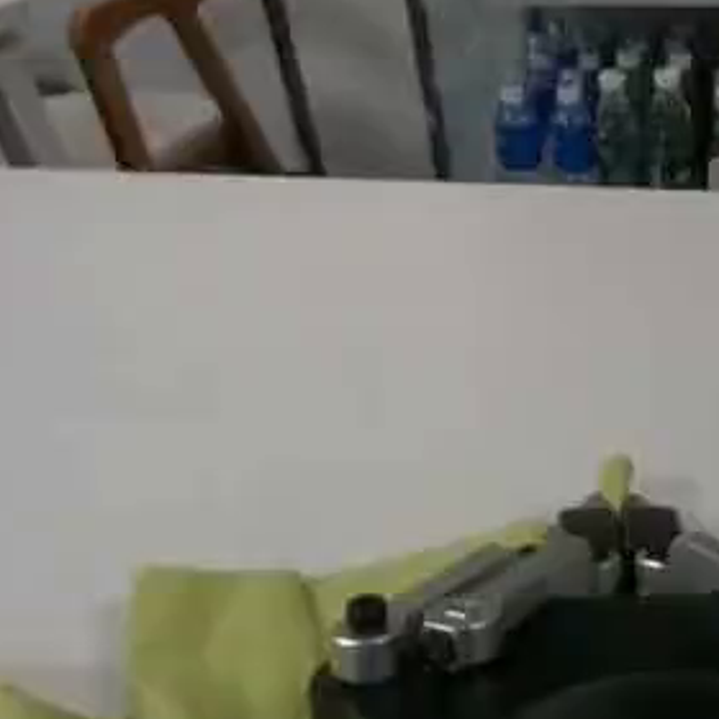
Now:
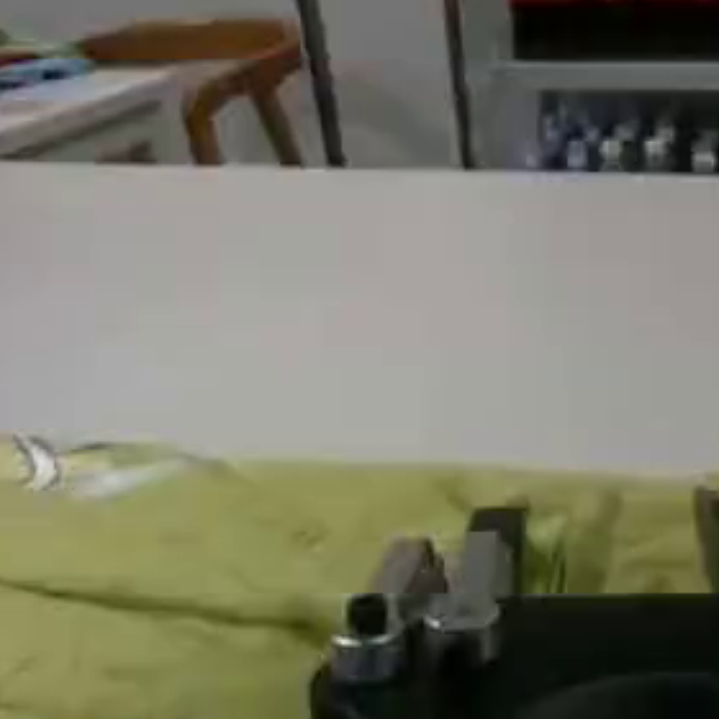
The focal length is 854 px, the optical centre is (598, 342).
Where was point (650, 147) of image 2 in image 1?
[661, 80]
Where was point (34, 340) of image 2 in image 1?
out of view
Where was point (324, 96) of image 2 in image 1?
[274, 10]
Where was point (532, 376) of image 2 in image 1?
out of view
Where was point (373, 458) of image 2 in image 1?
out of view
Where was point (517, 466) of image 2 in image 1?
out of view
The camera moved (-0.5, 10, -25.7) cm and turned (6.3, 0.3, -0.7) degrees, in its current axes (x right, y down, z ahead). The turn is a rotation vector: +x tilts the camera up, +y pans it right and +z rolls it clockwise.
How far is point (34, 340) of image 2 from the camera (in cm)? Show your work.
Match in image 1: out of view, so can't triangulate
Depth by eye: about 45.9 cm
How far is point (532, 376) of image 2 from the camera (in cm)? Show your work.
Match in image 1: out of view, so can't triangulate
Depth by eye: about 39.9 cm
